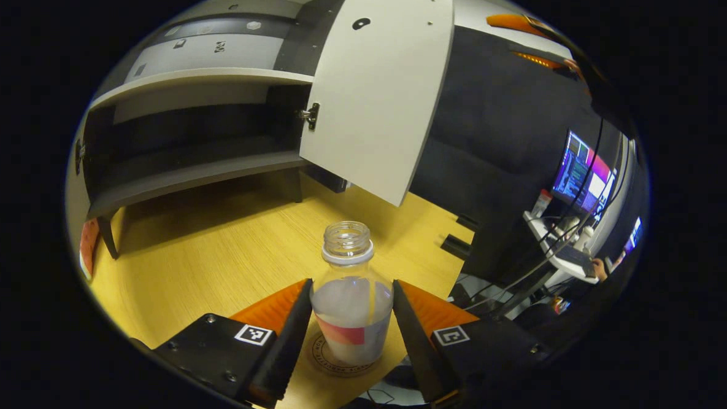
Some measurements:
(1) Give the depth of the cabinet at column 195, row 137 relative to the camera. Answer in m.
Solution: 0.313 meters.
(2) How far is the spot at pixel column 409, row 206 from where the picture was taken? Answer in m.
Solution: 0.500 meters.
